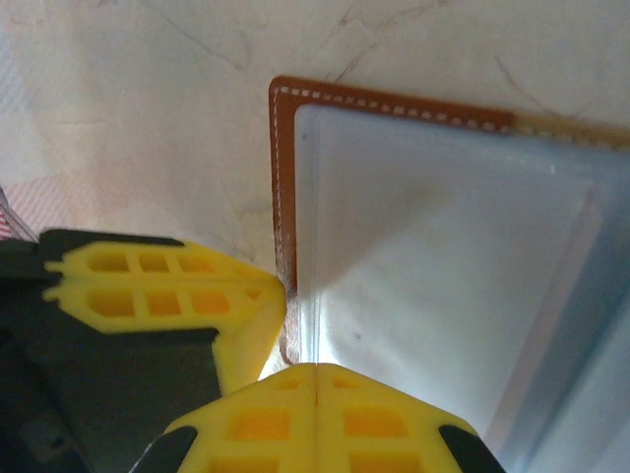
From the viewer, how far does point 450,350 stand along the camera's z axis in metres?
0.089

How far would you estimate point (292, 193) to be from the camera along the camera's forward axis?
11.1 centimetres

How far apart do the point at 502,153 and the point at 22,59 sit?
0.277m

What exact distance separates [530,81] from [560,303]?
0.130ft

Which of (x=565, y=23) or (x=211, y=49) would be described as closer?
(x=565, y=23)

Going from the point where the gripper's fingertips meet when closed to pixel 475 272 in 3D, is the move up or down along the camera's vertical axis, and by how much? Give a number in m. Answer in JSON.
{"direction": "up", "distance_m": 0.028}

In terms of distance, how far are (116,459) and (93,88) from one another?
0.536 feet

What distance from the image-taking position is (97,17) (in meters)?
0.154

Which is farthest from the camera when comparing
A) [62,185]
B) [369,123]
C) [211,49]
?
[62,185]

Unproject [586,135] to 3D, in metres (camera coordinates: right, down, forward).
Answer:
(0.046, -0.017, 0.064)

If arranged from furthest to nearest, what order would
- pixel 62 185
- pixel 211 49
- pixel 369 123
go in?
pixel 62 185 → pixel 211 49 → pixel 369 123

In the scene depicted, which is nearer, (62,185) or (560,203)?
(560,203)

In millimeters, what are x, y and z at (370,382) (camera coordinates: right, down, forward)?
(12, 29, 78)

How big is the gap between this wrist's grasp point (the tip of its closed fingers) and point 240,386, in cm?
2.3

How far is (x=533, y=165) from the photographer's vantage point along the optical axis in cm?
6.5

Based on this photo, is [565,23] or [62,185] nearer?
[565,23]

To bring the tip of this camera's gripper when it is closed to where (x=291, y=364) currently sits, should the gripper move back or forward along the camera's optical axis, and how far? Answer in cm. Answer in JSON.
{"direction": "forward", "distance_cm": 5.3}

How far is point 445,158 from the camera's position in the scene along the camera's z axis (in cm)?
7.5

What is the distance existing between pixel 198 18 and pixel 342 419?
4.58 inches

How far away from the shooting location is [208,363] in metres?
0.091

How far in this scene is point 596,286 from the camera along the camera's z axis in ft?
0.212

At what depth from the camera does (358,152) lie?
0.088 m

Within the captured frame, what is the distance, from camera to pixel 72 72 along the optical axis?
19.0 cm

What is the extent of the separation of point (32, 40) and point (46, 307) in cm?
19.8

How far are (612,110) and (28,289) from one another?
0.121 m

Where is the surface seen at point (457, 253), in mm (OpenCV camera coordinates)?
(30, 3, 79)

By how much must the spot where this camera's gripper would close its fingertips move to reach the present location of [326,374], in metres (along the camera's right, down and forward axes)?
(0.002, -0.006, -0.011)
